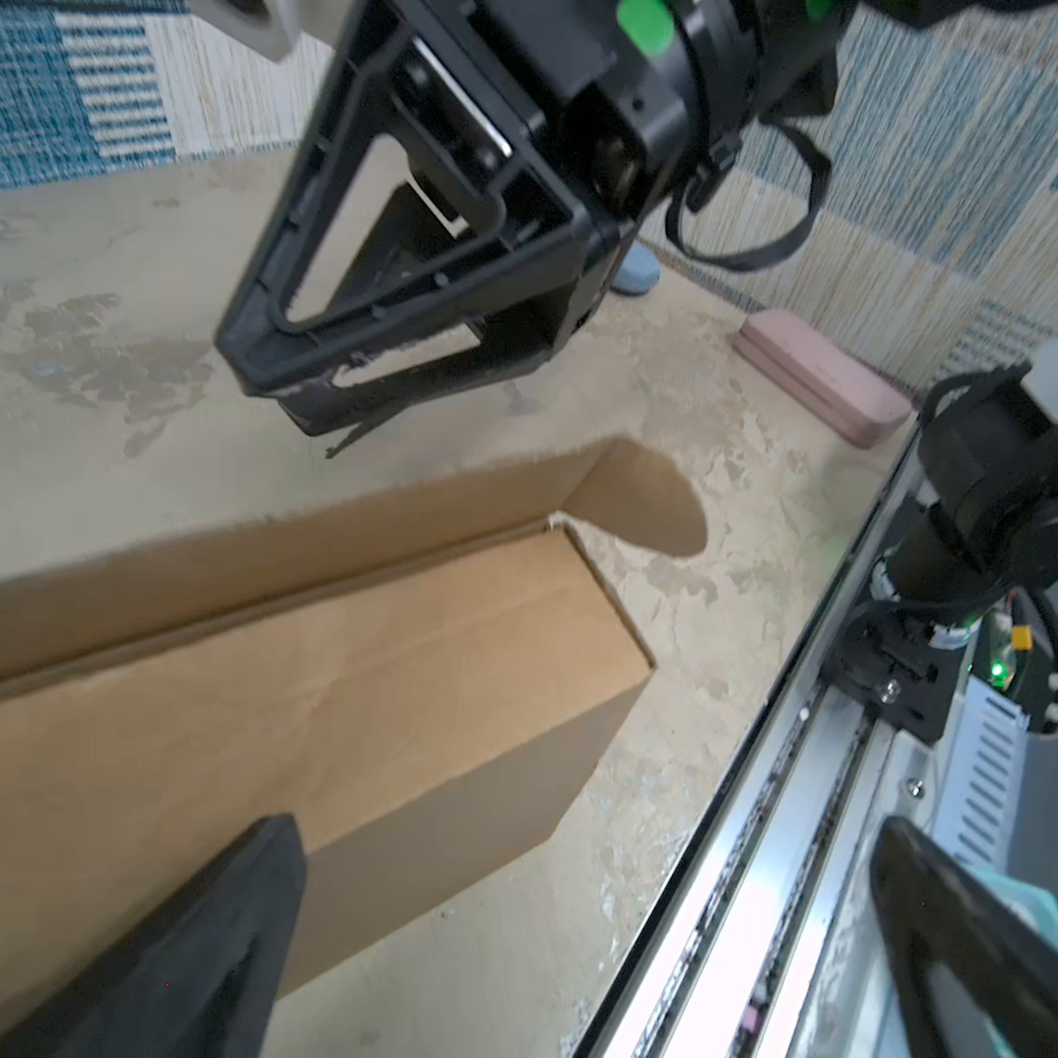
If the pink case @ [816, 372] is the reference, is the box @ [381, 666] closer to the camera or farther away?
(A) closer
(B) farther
A
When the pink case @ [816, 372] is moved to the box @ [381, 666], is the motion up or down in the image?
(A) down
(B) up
A
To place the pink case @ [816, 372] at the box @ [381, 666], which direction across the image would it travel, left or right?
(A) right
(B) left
B
